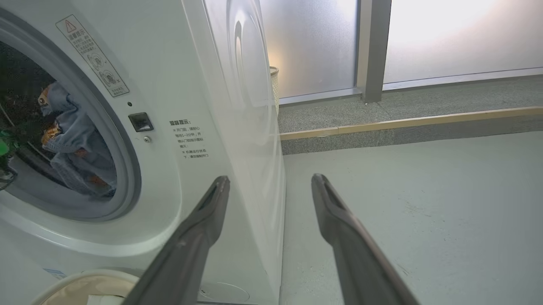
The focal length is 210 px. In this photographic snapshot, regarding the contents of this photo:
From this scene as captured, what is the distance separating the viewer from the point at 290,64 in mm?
1078

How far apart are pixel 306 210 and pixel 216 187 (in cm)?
64.3

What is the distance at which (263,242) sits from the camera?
1.167 feet

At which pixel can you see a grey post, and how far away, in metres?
[373,46], 0.912 metres

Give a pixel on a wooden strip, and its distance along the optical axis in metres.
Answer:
(424, 120), 0.852 metres

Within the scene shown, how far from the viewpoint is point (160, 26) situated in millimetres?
165

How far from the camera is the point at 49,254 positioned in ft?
1.402

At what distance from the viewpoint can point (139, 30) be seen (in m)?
0.167

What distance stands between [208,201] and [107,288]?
0.481 metres

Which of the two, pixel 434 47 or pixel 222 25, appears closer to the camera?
pixel 222 25

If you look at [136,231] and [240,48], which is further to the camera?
[136,231]

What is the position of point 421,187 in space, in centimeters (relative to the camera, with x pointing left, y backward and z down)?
(-52.7, -70.9, 12.4)

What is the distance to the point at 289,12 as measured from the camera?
950 mm

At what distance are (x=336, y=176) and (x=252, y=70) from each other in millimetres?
585

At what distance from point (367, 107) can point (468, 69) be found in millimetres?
583

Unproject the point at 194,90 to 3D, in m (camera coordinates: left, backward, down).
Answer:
(0.070, -0.192, -0.057)

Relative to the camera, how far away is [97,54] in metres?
0.198

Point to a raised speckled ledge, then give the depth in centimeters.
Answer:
[331,112], 102.1 centimeters

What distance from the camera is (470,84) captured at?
3.413ft

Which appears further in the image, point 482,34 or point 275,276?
point 482,34
